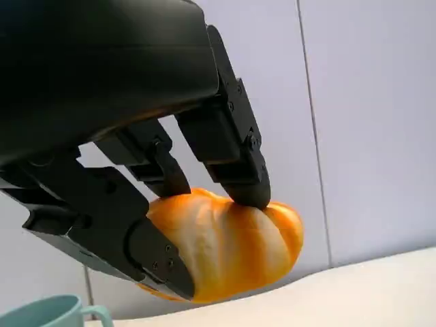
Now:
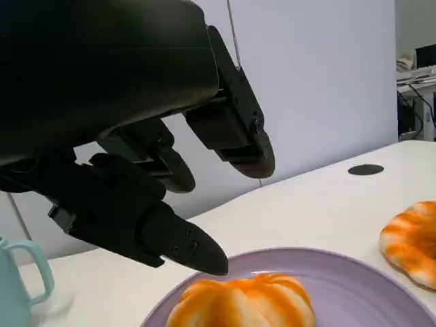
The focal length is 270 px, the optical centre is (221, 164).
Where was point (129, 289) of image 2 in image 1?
out of view
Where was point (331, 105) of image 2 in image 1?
[415, 186]
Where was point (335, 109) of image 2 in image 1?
[420, 190]
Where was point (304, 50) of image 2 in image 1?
[386, 128]
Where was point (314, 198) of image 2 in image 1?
[406, 295]
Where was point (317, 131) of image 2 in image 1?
[399, 212]
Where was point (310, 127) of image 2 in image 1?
[392, 207]
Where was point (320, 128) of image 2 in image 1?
[403, 210]
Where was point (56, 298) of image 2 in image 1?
out of view
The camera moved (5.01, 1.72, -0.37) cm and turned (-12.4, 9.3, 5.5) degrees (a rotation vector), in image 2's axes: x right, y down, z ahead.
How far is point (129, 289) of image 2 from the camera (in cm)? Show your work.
In image 1: out of view, so can't triangulate
Depth ≈ 30.0 cm
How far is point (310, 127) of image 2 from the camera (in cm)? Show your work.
In image 1: (392, 207)
Lens distortion: small
With the camera's turn undone = (392, 207) rotated by (12.4, -9.3, -5.5) degrees = (336, 134)
Shift in x = 336 − 310 = 26 px
Pixels from centre = 336 − 221 = 115 px
Depth = (focal length × move right − pixels from centre × move ahead) ÷ shift = (270 × 5.01 − 115 × (-0.37)) ÷ 26 = (1352.7 − (-42.55)) ÷ 26 = 1395.25 ÷ 26 = 53.7 cm
